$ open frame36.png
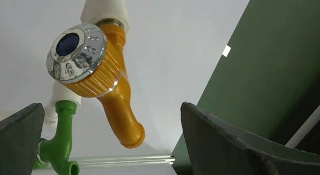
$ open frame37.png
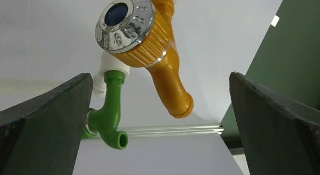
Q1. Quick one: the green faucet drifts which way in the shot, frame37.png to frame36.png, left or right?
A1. left

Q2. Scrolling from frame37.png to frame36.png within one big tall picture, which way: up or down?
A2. up

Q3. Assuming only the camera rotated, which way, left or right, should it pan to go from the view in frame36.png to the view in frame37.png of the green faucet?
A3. left

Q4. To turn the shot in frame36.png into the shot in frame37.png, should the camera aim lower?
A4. yes

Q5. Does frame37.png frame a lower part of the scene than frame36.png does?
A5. yes

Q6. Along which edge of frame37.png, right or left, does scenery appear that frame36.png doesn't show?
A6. left

